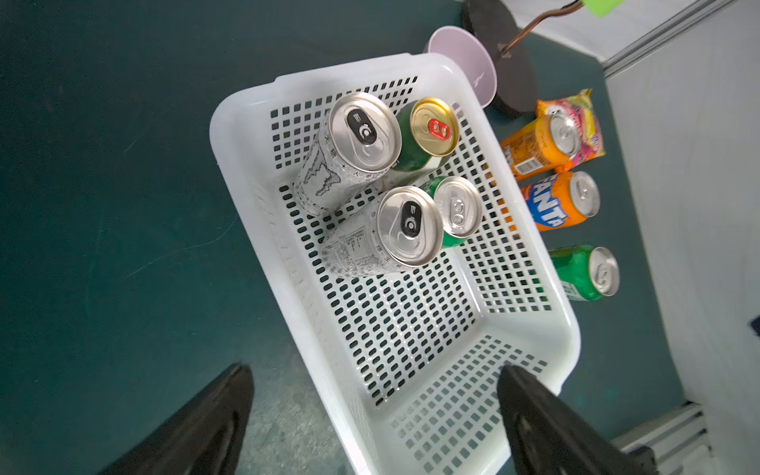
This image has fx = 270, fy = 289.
The basket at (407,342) is located 238 mm from the end effector's fingertips.
In the gripper frame, the vertical correction needed to align with the orange can at (542,145) is 27 mm up.
Taken left-right from the claw, the orange can at (542,145) is located 201 mm to the right.
Only counting the approach direction, the orange can at (542,145) is forward of the fingertip plane by 267 mm.
